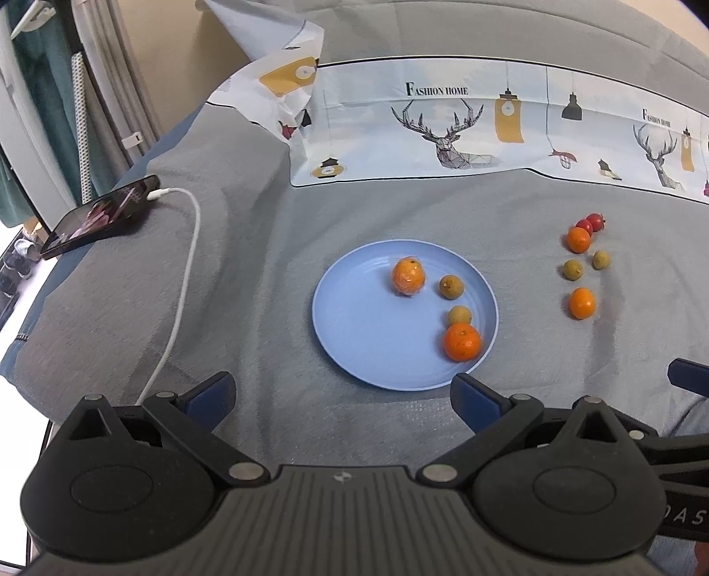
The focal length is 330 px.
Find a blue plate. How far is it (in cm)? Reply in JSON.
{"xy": [355, 337], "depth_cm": 33.6}
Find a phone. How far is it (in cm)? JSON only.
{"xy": [102, 217], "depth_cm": 24.2}
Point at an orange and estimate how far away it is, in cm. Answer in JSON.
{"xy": [582, 302], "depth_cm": 31.3}
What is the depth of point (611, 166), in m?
0.514
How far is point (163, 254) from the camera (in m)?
0.246
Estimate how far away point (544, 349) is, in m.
0.307
